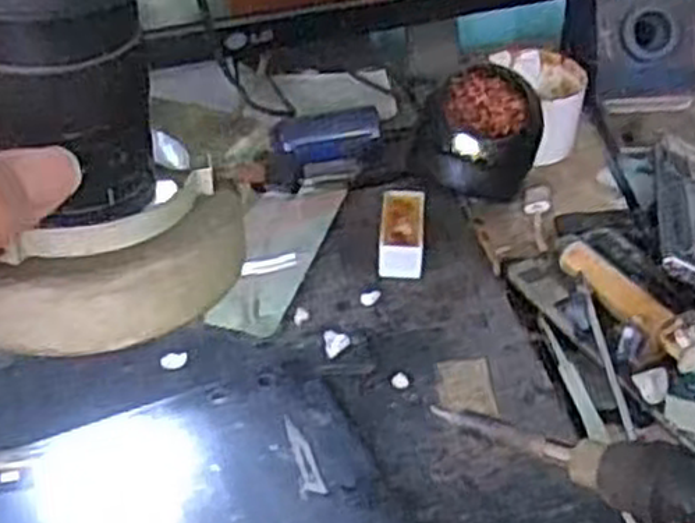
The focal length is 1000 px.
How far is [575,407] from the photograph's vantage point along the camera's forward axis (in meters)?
0.439

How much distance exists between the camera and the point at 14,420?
0.413 m

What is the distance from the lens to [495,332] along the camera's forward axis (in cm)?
45.2

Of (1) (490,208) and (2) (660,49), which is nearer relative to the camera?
(1) (490,208)

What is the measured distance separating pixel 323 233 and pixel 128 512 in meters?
0.193

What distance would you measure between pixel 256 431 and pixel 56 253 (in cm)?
13.2

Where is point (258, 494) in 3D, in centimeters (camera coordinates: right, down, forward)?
(-3.2, 8.3, 36.2)

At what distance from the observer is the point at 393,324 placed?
1.505 feet

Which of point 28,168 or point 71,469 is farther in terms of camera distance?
point 71,469

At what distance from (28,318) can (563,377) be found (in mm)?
258

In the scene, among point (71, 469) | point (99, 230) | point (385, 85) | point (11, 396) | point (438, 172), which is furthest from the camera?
point (385, 85)

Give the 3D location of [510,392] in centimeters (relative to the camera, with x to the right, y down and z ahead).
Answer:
(6.9, 5.6, 42.4)

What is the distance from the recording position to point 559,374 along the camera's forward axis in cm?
45.5

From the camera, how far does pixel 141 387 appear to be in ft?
1.399

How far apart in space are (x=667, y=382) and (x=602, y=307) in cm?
4.9

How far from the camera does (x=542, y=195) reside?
0.567 meters

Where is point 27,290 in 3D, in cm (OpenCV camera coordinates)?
(-8.5, 0.8, 27.3)

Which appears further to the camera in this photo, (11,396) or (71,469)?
(11,396)

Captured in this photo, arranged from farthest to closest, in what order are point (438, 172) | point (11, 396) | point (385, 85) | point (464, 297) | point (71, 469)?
1. point (385, 85)
2. point (438, 172)
3. point (464, 297)
4. point (11, 396)
5. point (71, 469)

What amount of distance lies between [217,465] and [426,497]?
7.9cm

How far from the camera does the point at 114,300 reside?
0.908 feet

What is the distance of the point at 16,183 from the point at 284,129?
1.035 feet

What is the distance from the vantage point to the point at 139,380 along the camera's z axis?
1.405ft
